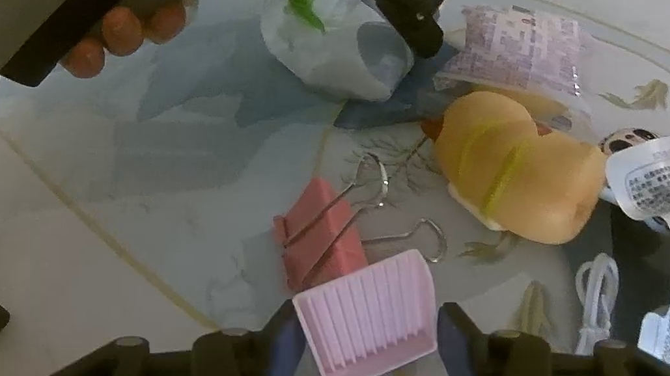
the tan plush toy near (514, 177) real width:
4 cm.
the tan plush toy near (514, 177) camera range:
17 cm.
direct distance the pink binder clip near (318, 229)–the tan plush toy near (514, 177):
7 cm.
